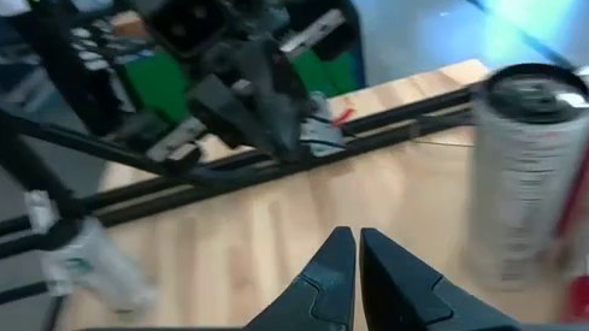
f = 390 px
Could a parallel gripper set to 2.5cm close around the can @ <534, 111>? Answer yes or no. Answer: no
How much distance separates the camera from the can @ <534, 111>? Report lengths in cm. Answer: 19.0
